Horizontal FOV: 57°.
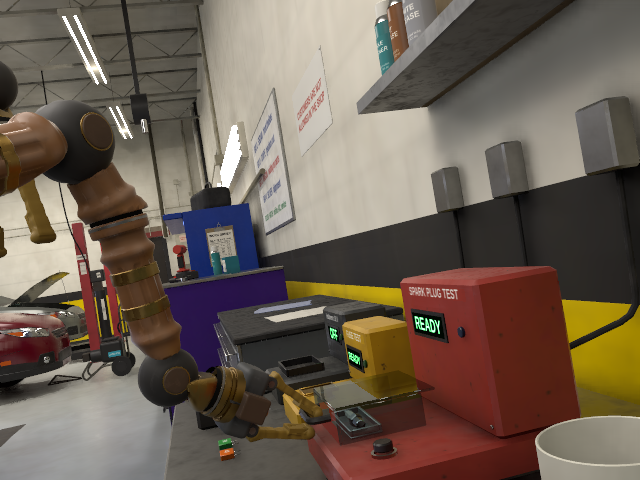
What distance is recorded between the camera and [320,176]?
2.71 m

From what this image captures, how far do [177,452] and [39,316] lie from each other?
794.6 cm

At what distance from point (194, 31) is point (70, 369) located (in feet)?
18.78

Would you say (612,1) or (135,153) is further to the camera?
(135,153)

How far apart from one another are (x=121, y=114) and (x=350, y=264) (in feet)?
30.91

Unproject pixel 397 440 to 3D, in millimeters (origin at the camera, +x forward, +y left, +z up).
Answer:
(748, -98, -255)

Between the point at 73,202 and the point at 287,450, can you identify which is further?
the point at 73,202

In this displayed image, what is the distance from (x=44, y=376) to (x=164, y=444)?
5774mm

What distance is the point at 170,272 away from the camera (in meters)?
14.13

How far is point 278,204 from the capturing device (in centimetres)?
392.8

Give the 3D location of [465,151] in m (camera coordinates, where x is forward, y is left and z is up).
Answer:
(1.320, -0.326, 0.198)

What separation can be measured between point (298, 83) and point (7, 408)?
592.5 centimetres

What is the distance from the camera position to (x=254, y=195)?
17.414 feet

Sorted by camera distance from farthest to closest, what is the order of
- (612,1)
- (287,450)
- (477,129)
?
1. (477,129)
2. (287,450)
3. (612,1)

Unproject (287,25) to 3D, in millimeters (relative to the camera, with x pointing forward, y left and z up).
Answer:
(2906, 160, 1057)

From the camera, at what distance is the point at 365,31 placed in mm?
1833

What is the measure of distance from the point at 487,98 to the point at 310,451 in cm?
76.7

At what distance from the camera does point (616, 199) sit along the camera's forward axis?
88.3 centimetres

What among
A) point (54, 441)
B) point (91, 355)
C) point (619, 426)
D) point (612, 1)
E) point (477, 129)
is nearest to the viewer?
point (619, 426)

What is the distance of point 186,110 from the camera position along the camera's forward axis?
45.239ft

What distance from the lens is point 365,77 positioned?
1.90m

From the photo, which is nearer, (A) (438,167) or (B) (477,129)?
(B) (477,129)

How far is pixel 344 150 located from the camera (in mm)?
2263
